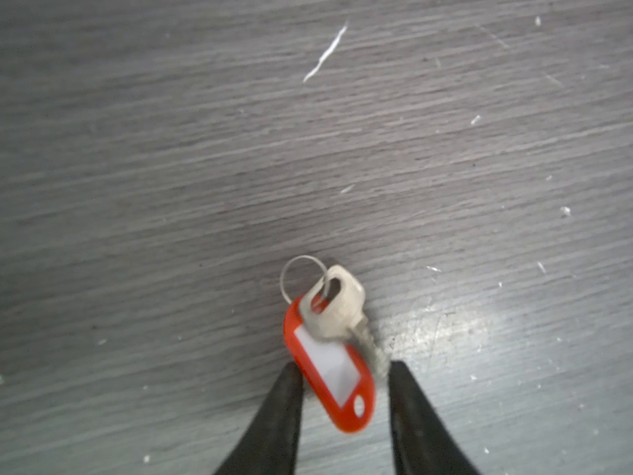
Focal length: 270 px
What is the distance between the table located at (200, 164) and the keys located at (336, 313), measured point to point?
7.0 cm
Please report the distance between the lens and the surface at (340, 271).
10.2 cm
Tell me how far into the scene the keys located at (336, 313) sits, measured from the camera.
9.7 cm
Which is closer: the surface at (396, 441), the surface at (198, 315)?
the surface at (396, 441)
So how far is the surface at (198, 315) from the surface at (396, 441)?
8.0 cm
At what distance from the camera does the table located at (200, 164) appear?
9.8 cm
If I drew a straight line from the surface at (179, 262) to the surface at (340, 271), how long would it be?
5.9 cm
